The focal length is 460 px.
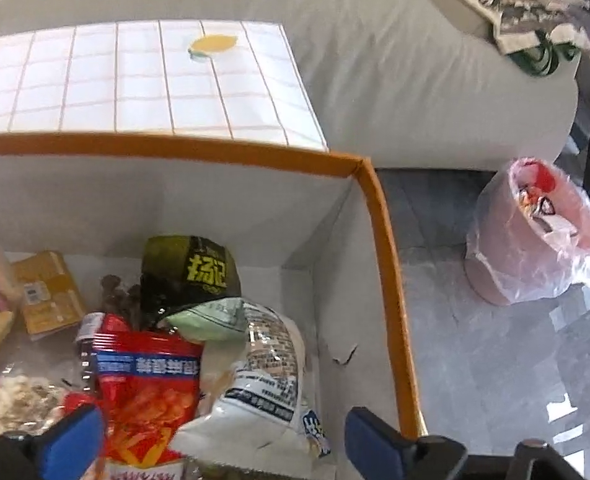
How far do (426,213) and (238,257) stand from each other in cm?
70.7

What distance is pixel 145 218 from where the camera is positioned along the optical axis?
264 millimetres

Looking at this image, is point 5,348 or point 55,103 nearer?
point 5,348

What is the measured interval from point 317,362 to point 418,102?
1.786 feet

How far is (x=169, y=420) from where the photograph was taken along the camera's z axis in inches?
8.53

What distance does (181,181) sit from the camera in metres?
0.24

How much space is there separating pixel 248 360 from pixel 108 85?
1.067ft

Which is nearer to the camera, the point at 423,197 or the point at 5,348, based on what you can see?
the point at 5,348

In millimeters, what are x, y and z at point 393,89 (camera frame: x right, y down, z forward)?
(155, -232, 680)

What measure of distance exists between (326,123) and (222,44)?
0.808 ft

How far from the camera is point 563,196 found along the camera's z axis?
805 millimetres

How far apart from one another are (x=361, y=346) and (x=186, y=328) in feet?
0.29

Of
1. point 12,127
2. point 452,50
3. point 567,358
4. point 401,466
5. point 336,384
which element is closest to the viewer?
point 401,466

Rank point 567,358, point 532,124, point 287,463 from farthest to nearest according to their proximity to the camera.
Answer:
point 567,358
point 532,124
point 287,463

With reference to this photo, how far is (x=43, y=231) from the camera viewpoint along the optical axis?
26.2 cm

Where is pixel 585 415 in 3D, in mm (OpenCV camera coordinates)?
(659, 349, 825)

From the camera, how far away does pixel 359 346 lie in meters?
0.23

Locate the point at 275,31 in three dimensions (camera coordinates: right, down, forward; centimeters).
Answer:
(-1.6, -25.7, 53.1)

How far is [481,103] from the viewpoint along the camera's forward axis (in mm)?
729

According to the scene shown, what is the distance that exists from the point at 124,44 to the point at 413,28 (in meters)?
0.43

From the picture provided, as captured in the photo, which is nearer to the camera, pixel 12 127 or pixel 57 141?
pixel 57 141

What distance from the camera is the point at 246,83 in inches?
17.42

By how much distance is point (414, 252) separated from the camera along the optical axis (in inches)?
34.72
